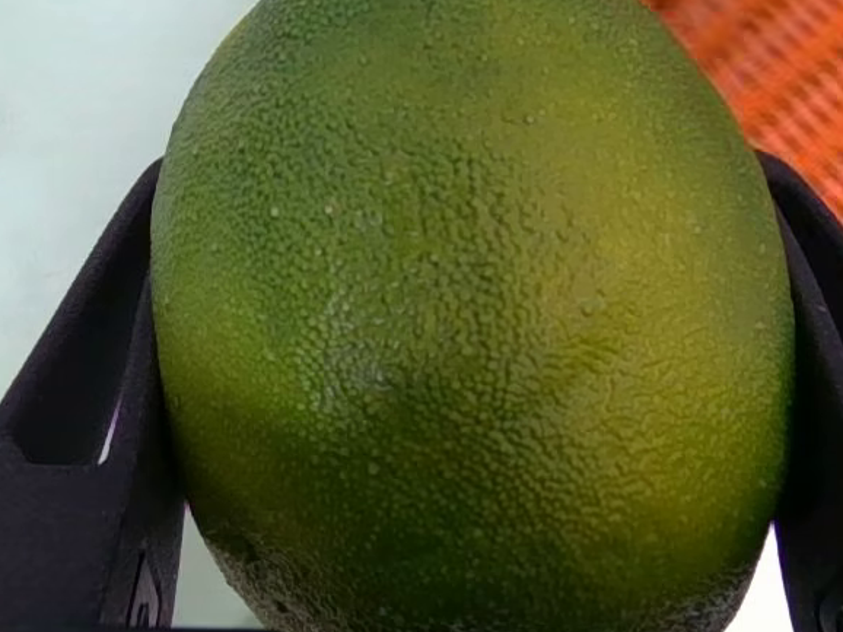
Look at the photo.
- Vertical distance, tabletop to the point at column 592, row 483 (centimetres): 21.4
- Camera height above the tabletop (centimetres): 29.0
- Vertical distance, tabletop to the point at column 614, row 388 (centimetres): 21.3
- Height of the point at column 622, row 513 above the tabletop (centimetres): 21.3
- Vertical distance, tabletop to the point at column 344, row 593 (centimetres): 20.7
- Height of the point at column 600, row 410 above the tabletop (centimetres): 21.4
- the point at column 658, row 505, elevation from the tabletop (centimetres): 21.1
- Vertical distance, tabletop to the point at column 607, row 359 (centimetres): 21.4
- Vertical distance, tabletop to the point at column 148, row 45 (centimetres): 0.0
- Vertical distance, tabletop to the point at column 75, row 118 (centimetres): 0.0
